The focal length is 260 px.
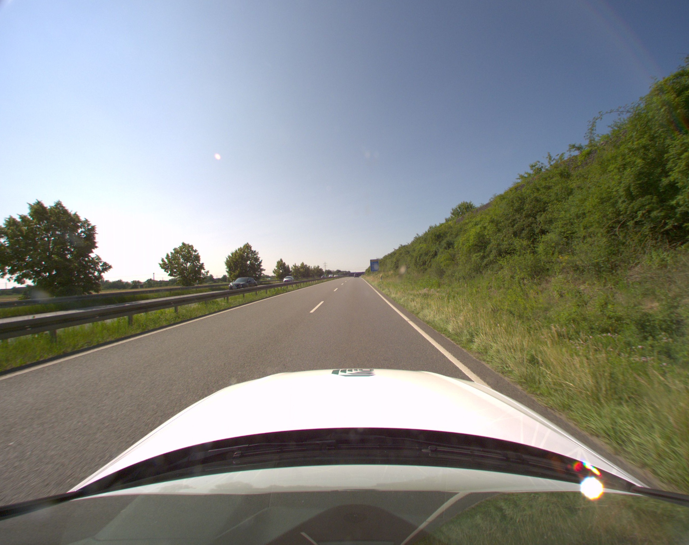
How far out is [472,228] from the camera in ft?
46.7

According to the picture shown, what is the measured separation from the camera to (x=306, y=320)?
844 cm

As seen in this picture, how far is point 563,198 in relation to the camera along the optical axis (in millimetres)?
10021

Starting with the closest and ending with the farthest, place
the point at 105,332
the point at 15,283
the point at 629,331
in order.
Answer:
the point at 629,331, the point at 105,332, the point at 15,283

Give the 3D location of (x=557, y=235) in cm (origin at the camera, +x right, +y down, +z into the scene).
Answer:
(737, -122, 913)

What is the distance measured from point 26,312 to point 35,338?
12624mm

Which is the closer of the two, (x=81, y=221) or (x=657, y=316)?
(x=657, y=316)

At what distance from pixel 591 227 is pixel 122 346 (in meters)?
12.3

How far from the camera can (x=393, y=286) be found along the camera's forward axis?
19.9 metres

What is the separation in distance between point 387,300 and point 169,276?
98.3 feet

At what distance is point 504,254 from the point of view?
1282 cm

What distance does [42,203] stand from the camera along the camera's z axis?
18241 mm

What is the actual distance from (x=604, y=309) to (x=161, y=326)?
11635 mm

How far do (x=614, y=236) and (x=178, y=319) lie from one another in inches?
554

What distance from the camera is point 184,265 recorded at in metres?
33.5

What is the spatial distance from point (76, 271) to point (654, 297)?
2844cm

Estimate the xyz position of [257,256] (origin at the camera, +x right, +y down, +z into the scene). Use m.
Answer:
(-18.32, -2.89, 51.76)

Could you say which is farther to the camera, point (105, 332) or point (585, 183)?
point (585, 183)

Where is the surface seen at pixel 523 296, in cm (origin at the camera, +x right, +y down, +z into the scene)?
(584, 86, 863)

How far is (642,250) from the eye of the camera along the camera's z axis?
263 inches

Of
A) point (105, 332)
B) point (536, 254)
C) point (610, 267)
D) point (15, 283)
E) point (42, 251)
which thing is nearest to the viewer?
point (105, 332)

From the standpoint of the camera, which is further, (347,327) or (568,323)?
(347,327)

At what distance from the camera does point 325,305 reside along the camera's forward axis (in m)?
12.3
